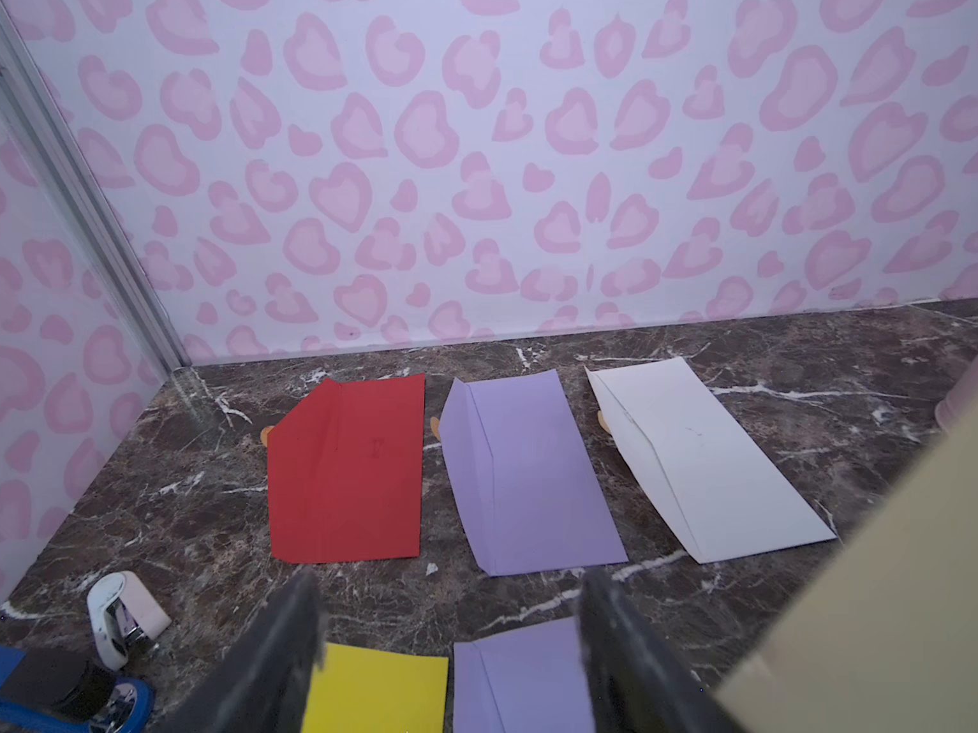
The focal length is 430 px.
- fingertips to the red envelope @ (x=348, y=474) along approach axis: 26.7 centimeters
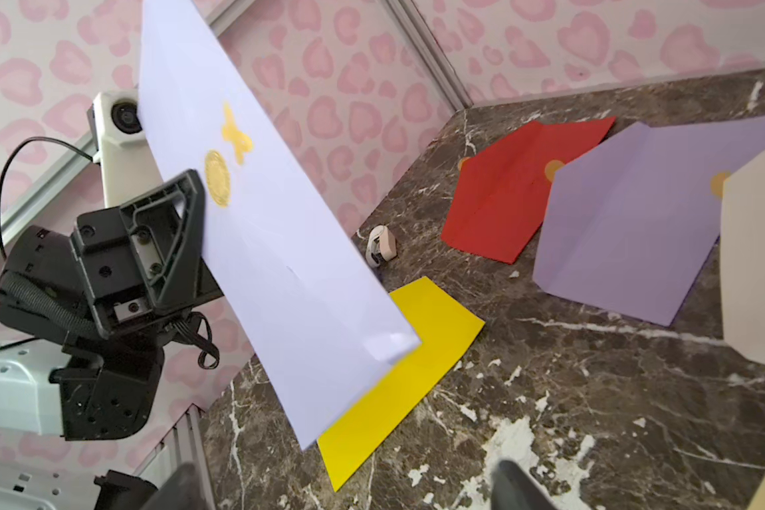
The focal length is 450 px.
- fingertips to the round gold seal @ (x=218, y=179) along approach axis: 13.2 centimeters
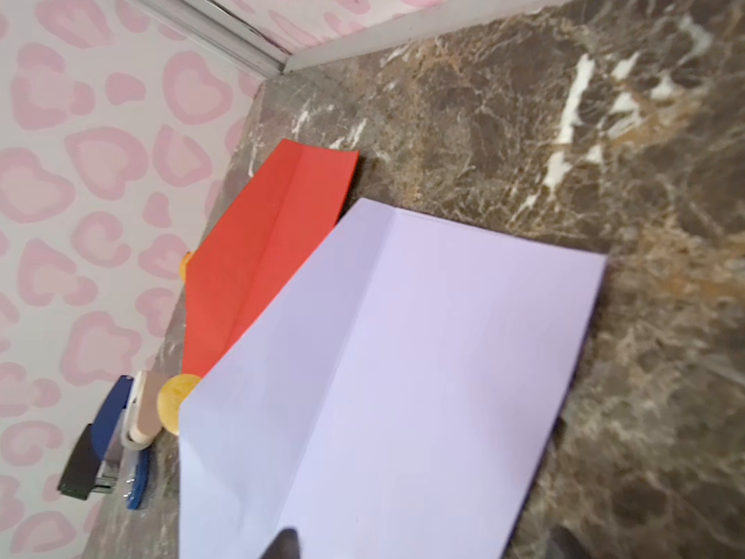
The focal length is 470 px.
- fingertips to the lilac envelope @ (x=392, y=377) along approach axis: 7.0 centimeters
